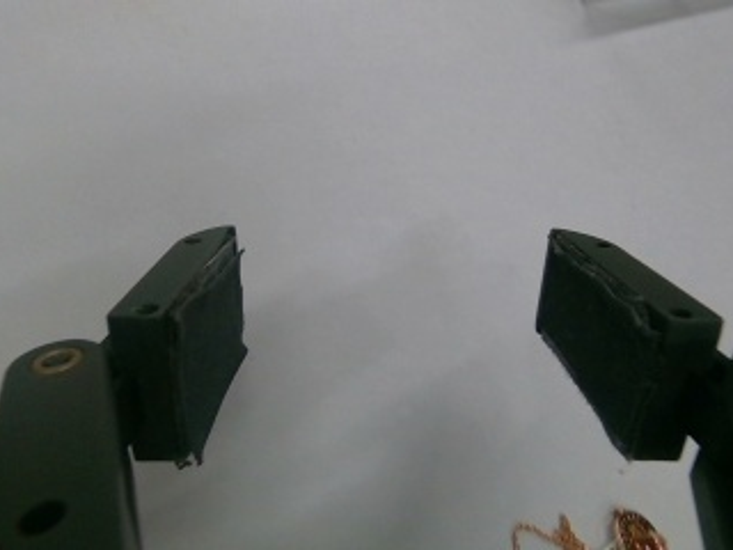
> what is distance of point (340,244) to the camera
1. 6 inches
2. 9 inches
1.
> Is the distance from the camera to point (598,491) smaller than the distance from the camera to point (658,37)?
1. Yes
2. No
1.
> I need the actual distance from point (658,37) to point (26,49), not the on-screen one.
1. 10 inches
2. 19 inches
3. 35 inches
1.
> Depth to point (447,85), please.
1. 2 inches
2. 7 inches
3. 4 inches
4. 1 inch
2.
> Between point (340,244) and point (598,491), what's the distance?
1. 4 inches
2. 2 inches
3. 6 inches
1.
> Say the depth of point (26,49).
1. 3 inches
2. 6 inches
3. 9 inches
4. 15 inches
2.
